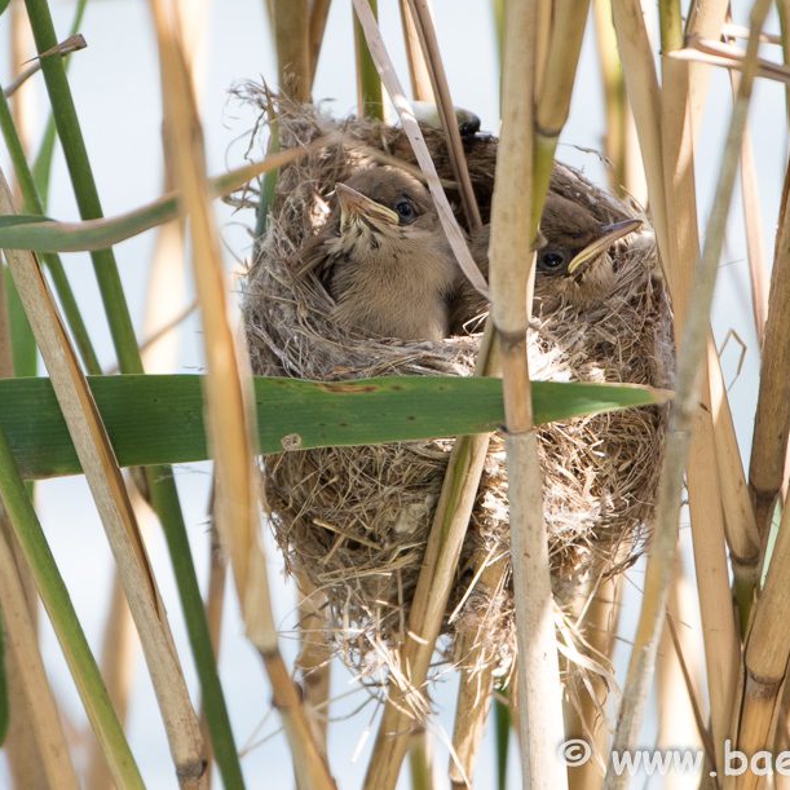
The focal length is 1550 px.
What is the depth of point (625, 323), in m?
0.34
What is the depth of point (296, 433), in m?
0.23
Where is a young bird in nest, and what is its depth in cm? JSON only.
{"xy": [555, 263], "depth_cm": 38.3}
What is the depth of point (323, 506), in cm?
30.8
